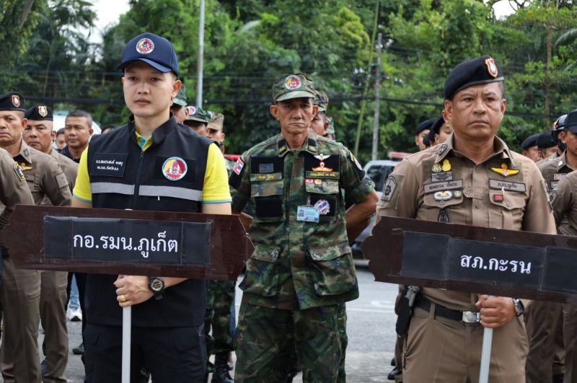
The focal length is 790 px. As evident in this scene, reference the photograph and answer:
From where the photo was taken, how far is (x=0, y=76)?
83.0 feet

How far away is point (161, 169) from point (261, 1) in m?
28.6

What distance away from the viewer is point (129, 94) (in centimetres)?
347

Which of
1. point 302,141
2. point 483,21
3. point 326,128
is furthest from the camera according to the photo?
point 483,21

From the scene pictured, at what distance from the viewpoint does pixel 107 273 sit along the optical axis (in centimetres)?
320

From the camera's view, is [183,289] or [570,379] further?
[570,379]

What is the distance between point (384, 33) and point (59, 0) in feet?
42.2

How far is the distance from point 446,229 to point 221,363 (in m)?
3.91

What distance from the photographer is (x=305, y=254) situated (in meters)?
4.71

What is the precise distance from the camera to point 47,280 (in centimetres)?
622

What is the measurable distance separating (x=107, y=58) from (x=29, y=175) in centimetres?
2412

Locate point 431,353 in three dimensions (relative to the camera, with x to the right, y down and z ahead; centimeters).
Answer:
(61, 69, 338)

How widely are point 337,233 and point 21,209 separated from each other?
2.14 meters

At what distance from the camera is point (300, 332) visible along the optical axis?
4719mm

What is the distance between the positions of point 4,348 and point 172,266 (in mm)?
2911

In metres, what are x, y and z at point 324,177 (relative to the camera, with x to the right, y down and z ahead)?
(0.22, -0.08, 4.84)

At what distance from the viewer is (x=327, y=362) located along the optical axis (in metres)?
4.64

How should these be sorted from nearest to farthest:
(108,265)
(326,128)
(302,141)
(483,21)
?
(108,265) < (302,141) < (326,128) < (483,21)

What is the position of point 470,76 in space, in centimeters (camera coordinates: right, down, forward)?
(80, -50, 346)

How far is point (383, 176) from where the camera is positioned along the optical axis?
51.3 feet

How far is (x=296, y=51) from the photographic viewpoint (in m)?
25.4

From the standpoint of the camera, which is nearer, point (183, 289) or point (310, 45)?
point (183, 289)

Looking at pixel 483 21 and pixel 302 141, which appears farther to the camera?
pixel 483 21
